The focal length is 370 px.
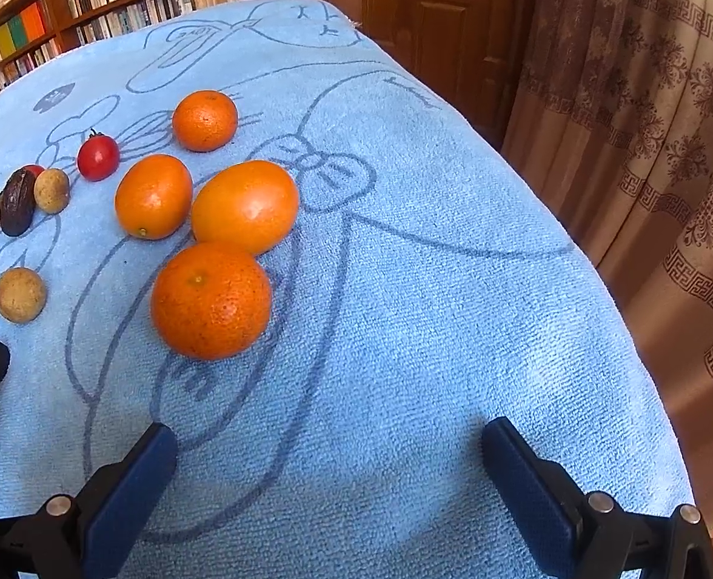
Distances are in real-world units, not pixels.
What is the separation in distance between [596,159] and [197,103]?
39.13 inches

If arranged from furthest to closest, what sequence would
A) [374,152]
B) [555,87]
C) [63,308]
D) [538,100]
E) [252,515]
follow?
[538,100]
[555,87]
[374,152]
[63,308]
[252,515]

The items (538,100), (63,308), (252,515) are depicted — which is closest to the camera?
(252,515)

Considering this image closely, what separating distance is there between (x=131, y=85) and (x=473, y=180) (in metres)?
0.316

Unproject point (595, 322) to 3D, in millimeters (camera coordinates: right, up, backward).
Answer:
(98, -12, -130)

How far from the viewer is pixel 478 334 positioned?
124 mm

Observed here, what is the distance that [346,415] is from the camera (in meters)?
0.106

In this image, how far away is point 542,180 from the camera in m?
0.957

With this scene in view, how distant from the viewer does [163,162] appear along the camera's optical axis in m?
0.142

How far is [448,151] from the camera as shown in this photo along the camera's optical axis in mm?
189

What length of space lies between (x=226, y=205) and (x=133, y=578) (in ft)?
0.419

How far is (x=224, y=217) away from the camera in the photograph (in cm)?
12.6

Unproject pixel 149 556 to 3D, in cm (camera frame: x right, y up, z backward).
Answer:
(-5.8, -7.6, -7.4)

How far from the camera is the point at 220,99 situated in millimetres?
184

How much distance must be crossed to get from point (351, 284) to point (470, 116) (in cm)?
133.8

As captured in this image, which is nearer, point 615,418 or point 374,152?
point 615,418

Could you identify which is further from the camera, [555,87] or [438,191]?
[555,87]

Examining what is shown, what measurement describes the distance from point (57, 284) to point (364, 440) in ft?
0.514

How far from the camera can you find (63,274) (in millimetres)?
140

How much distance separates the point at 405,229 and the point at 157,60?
14.08 inches

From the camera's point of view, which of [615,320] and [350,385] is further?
[615,320]

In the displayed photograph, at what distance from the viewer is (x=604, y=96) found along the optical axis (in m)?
0.678

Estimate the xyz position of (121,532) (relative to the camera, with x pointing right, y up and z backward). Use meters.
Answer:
(-0.053, -0.054, -0.058)
